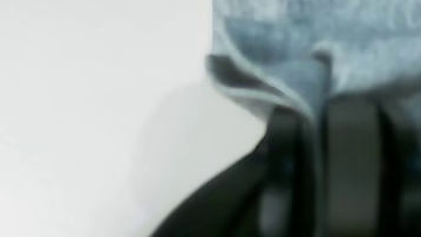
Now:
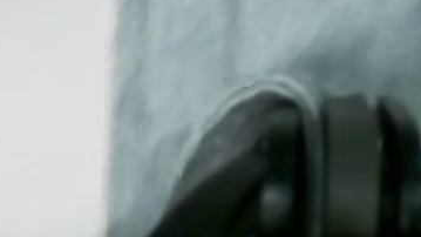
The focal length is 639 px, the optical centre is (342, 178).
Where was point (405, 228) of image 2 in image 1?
on the gripper
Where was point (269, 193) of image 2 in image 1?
on the gripper
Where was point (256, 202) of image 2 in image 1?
on the gripper
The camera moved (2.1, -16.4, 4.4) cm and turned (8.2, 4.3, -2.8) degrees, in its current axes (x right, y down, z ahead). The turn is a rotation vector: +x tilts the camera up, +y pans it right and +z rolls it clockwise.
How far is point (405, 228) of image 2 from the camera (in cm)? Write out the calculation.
Match in image 1: it moves with the camera, so can't triangulate
Depth ≈ 9.5 cm
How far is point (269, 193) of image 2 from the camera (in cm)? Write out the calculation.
Match in image 1: it moves with the camera, so can't triangulate
Depth ≈ 9.7 cm
